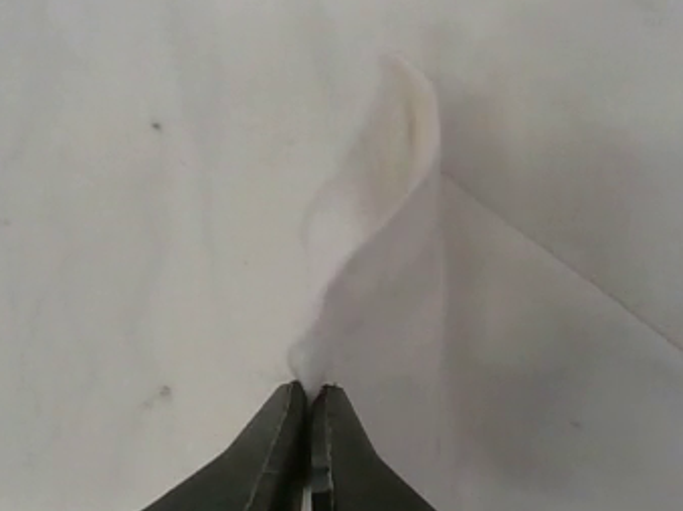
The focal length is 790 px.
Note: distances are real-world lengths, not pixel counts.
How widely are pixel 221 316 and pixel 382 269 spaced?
0.054 meters

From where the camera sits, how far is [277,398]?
137 mm

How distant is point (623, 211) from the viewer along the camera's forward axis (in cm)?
16.7

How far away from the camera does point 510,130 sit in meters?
0.177

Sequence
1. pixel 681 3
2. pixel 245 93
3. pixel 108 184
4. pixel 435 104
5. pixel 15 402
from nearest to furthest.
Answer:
pixel 681 3 < pixel 435 104 < pixel 245 93 < pixel 108 184 < pixel 15 402

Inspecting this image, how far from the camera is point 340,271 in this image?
19.1 cm

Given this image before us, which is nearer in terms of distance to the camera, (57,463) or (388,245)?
(388,245)

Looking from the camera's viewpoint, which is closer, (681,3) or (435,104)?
(681,3)

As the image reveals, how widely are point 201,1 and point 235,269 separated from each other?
0.071 m

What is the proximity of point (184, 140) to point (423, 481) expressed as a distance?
0.364ft

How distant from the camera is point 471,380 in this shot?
0.185 meters

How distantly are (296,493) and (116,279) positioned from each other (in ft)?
0.510

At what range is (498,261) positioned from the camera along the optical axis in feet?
0.591

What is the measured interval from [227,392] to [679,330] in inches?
4.66

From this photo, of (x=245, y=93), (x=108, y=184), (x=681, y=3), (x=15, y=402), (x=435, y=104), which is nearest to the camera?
(x=681, y=3)

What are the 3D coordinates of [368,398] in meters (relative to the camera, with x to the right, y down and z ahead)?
(0.006, 0.034, 0.183)

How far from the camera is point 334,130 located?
198 mm

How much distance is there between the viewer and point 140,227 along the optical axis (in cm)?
22.9

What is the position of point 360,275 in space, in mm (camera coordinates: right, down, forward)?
(5, 5, 188)

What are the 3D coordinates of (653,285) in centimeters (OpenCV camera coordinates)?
(6.5, 0.6, 16.5)

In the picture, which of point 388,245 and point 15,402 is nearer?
point 388,245

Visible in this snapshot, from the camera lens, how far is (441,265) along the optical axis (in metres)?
0.184
